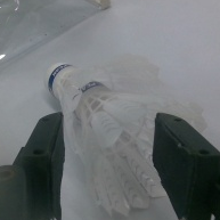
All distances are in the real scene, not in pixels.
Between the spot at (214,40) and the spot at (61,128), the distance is 16.8 cm.
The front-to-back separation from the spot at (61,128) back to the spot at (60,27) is 14.9 cm.
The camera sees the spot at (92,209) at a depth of 13.0 cm.
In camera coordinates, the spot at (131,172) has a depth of 13.9 cm.
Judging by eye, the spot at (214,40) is 20.9 cm from the camera.
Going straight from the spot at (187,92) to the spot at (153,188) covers 7.4 cm.
